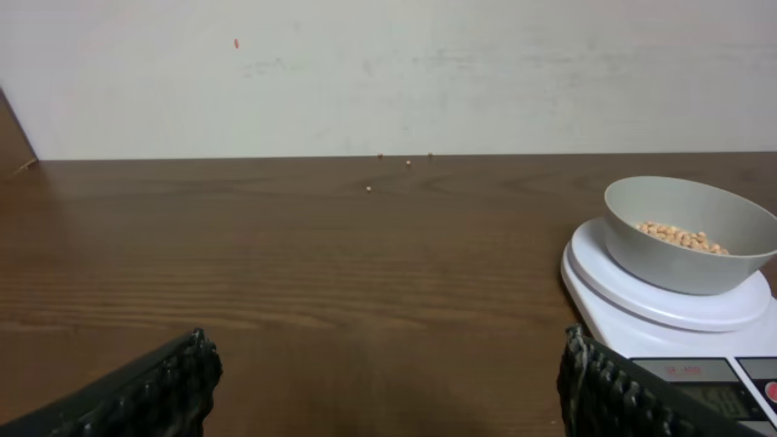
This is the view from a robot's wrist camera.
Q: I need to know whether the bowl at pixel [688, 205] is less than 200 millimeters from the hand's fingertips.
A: no
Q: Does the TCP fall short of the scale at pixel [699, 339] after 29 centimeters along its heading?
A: no
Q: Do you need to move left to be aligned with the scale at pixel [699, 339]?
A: no
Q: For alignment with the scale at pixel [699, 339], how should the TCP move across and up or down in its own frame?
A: 215 millimeters to the right, 122 millimeters down
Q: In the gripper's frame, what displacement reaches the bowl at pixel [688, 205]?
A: 260 millimeters to the right, 67 millimeters down, 241 millimeters forward
